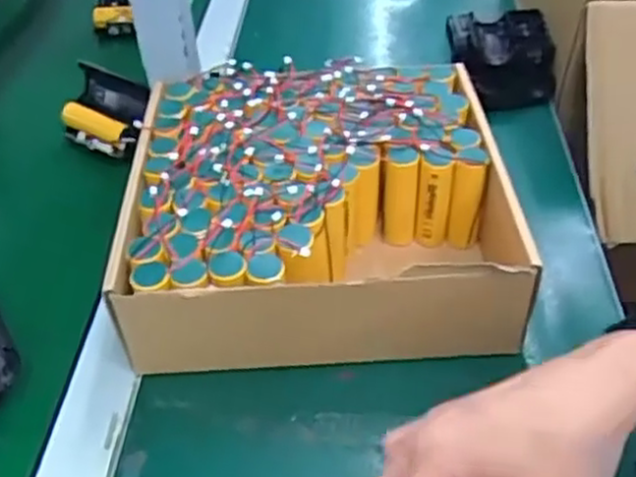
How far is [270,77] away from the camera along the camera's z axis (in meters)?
0.555

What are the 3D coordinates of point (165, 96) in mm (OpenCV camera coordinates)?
(-115, -107, 552)

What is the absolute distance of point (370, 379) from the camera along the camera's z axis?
447 mm

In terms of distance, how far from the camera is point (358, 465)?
1.340 ft

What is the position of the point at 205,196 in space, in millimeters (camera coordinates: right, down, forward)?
(-71, -27, 464)

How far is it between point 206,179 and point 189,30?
173 millimetres

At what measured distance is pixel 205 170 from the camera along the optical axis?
47.7cm

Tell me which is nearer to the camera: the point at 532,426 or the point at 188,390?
the point at 532,426

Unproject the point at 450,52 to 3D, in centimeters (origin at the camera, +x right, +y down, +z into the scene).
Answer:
(12.9, -18.1, 72.3)

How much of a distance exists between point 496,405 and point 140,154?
301 millimetres

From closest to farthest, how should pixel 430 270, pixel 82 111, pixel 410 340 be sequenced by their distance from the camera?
pixel 430 270
pixel 410 340
pixel 82 111

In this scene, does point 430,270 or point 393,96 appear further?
point 393,96

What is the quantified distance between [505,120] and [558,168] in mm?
63

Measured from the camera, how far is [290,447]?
0.414 meters

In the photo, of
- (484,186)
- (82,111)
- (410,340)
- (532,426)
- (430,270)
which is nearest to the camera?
(532,426)

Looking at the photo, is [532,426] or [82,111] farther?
[82,111]

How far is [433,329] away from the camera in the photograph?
0.436 m

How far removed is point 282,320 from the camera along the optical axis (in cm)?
42.0

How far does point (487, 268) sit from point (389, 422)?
10.6 cm

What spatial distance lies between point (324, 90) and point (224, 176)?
12.1 cm

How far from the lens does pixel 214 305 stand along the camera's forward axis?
407 millimetres

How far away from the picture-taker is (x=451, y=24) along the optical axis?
2.412 ft

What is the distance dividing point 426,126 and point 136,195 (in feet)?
0.653
